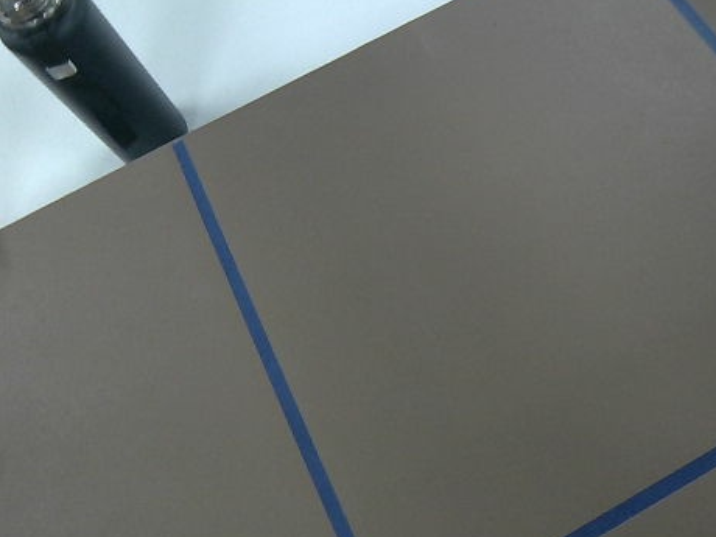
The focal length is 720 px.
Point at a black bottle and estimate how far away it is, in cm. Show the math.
Pixel: (50, 22)
Edges: (42, 81), (104, 19)
Size in the image = sqrt((104 - 42)^2 + (81 - 19)^2) = 88 px
Physical size ≈ 6.7 cm
Depth = focal length * physical size / size in the image = 720 * 6.7 / 88 = 54.8 cm
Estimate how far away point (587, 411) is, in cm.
46.2
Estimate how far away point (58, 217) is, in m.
0.557
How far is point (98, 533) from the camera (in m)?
0.465
